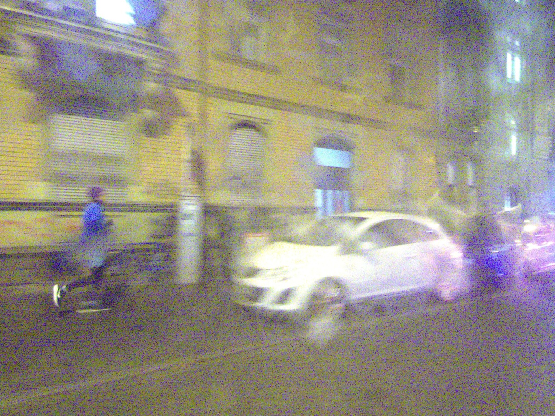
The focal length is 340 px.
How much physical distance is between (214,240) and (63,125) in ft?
12.0

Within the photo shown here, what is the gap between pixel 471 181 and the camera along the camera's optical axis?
13.9 m

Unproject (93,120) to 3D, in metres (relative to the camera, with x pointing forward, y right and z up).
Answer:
(6.71, -3.63, 1.65)

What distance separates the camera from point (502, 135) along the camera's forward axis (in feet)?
46.5

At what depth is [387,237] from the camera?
16.9 ft

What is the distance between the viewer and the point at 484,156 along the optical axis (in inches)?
543

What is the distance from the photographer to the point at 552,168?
17078 millimetres

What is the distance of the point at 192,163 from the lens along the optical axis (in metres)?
7.51

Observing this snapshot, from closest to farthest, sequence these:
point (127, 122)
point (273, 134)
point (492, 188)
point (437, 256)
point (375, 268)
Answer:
1. point (375, 268)
2. point (437, 256)
3. point (127, 122)
4. point (273, 134)
5. point (492, 188)

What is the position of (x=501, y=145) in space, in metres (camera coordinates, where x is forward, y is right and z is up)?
(14.25, 9.31, 2.48)

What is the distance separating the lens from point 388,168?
1101 cm

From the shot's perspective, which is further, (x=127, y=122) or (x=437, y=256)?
(x=127, y=122)

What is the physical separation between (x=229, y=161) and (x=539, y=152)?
1542 cm

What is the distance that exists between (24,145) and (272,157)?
16.8 ft

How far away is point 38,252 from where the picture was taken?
603 cm

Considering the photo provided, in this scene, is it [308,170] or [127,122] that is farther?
[308,170]

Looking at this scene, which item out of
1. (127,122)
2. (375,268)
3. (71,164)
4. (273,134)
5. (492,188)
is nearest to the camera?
(375,268)

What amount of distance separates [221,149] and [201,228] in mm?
1861

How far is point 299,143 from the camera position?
916 cm

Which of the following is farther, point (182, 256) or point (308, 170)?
point (308, 170)

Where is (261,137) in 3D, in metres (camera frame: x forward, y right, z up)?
(8.78, -0.43, 1.75)

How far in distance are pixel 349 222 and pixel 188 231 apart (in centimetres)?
337

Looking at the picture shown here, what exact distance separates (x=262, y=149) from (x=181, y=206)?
2893 mm
